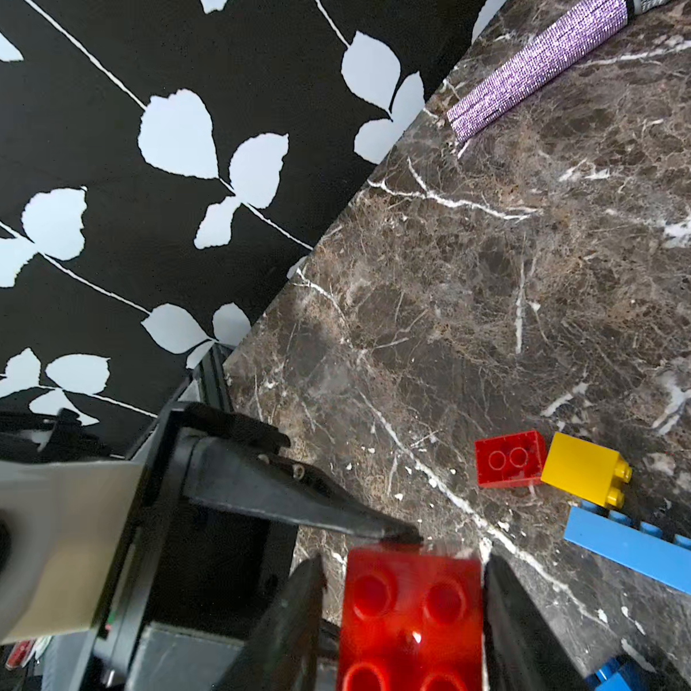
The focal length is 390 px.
How much jaw opening does the yellow brick at (586,470) require? A rough figure will do. Write numbers in words. Answer: thirty-two millimetres
I need to know which is nearer the camera, the light blue brick at (633,551) or the small red brick at (509,459). Answer: the light blue brick
Measure the straight-line distance from the yellow brick at (586,470) to the small red brick at (509,459). A rough figure will do. Write numbers in words. Answer: fifty-four millimetres
